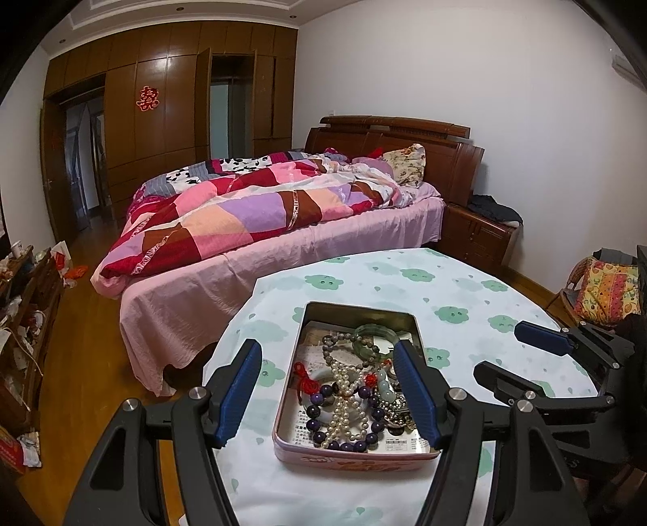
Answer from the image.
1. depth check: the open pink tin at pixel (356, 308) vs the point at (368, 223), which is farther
The point at (368, 223).
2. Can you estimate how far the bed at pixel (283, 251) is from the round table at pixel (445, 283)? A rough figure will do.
0.6 metres.
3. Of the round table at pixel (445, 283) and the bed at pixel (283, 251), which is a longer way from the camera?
The bed.
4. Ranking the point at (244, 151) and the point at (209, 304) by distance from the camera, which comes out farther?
The point at (244, 151).
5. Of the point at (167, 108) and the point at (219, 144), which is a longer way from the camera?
The point at (219, 144).
